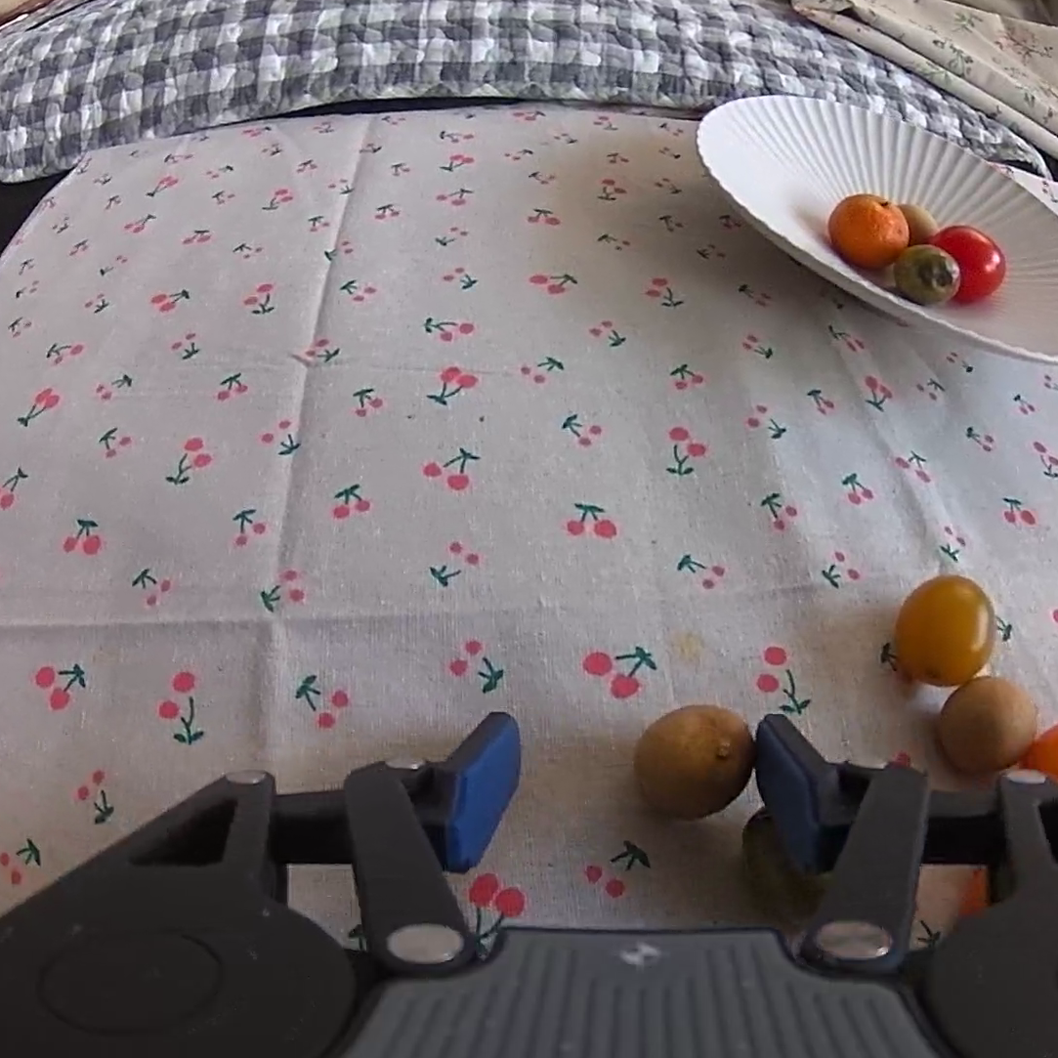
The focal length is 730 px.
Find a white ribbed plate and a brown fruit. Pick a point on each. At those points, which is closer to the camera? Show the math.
White ribbed plate: at (785, 159), depth ≈ 31.3 cm
Brown fruit: at (694, 763), depth ≈ 14.8 cm
Compare the depths: 14.8 < 31.3
Answer: brown fruit
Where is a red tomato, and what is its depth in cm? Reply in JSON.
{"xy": [981, 260], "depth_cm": 28.2}
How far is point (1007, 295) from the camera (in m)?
0.300
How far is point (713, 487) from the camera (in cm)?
21.8
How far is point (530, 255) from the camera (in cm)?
26.9
